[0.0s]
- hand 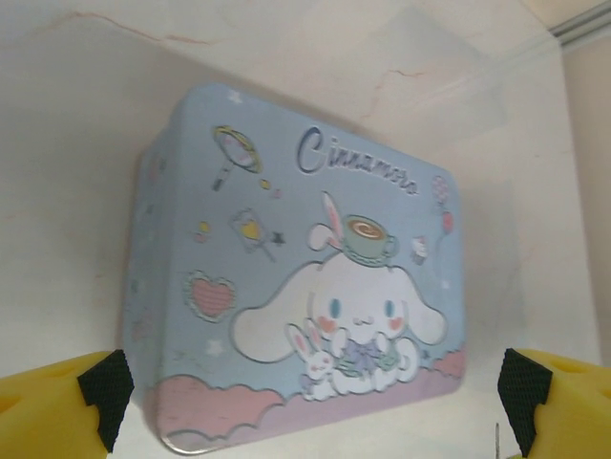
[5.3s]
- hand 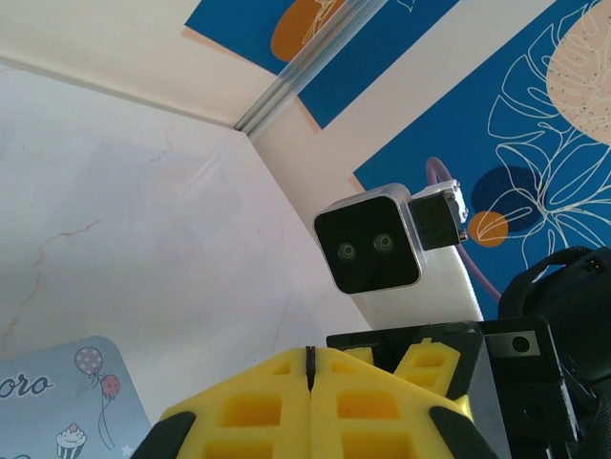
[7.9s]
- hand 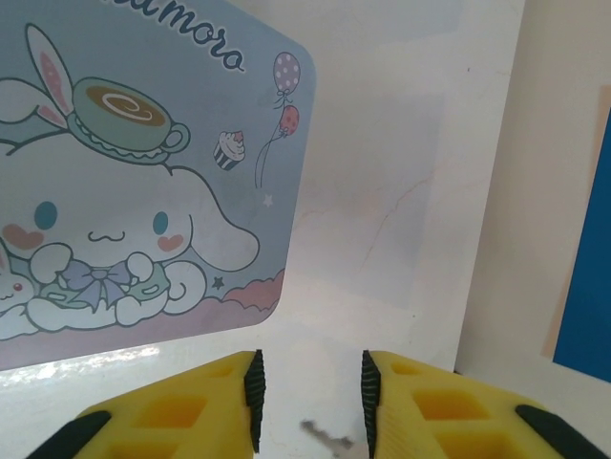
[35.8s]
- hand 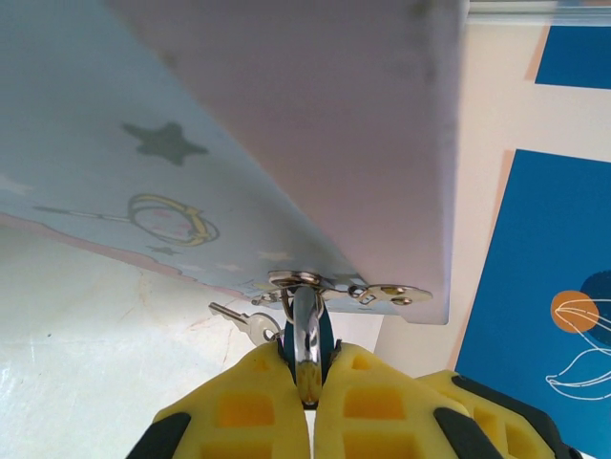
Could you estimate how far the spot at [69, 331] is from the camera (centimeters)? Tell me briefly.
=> Depth: 12 cm.
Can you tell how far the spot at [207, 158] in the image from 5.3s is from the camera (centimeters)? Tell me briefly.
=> Depth: 62 cm.
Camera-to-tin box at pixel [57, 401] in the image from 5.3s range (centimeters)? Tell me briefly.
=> 20 cm from the camera.
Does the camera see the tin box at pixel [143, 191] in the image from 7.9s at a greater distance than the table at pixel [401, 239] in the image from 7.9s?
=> No.
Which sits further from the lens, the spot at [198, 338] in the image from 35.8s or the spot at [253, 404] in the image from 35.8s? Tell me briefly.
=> Looks like the spot at [198, 338] in the image from 35.8s.
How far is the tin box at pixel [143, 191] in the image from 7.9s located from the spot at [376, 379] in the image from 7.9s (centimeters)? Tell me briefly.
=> roughly 10 cm
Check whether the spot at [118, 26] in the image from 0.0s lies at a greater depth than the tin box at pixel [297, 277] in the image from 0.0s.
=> Yes.
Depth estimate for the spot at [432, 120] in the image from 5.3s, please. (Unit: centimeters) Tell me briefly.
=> It's 67 cm away.
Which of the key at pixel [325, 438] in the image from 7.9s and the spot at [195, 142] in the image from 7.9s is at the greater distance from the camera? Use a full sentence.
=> I'd go with the key at pixel [325, 438] in the image from 7.9s.
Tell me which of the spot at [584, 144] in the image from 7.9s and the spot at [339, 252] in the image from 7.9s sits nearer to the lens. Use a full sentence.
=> The spot at [339, 252] in the image from 7.9s is the nearer one.
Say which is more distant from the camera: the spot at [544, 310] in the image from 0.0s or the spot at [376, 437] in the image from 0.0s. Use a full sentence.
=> The spot at [544, 310] in the image from 0.0s is the more distant one.
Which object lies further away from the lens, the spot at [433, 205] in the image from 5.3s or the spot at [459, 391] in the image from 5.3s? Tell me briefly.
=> It's the spot at [433, 205] in the image from 5.3s.
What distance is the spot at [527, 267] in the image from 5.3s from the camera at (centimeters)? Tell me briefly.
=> 60 cm from the camera.
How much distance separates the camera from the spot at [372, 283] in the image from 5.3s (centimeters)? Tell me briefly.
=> I'd estimate 17 cm.
